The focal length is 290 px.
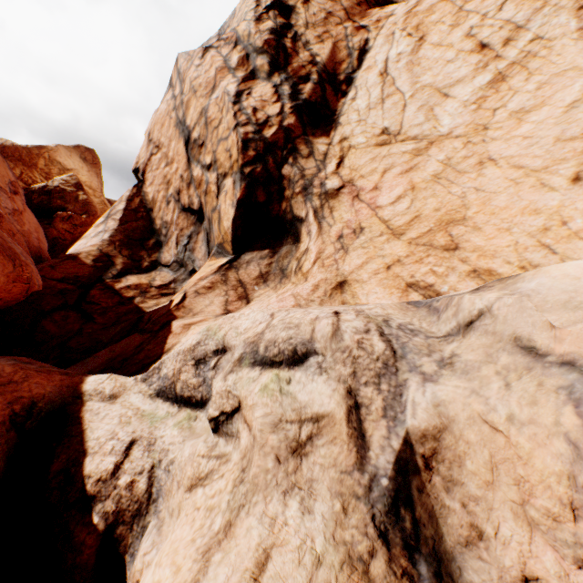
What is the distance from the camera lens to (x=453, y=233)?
8023 mm

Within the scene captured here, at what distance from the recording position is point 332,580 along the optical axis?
2061 millimetres

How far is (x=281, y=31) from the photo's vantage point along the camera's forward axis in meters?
14.8

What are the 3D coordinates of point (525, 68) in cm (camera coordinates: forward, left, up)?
(984, -788, 752)

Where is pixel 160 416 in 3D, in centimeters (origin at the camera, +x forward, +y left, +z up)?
(561, 251, -241)

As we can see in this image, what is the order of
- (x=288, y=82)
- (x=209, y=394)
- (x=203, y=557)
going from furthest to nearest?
(x=288, y=82), (x=209, y=394), (x=203, y=557)

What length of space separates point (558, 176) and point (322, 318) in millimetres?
7852

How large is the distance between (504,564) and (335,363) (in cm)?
181

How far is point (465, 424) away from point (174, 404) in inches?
207

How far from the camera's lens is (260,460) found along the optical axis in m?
2.79

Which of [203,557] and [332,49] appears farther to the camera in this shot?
[332,49]

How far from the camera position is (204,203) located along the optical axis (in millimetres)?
14922

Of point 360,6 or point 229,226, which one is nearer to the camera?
point 229,226

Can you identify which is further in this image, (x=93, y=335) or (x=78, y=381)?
(x=93, y=335)

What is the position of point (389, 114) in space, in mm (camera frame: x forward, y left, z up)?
(12039, -4044, 7317)

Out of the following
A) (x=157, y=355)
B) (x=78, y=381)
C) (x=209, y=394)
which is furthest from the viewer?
(x=157, y=355)

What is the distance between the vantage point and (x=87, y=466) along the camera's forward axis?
15.6 feet

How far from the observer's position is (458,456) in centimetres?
215

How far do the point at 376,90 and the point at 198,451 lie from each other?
14938mm

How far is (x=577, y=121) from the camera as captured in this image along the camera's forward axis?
7.58 meters

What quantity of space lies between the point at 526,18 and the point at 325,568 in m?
16.8

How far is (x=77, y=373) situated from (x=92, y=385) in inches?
24.7

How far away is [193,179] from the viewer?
51.9ft
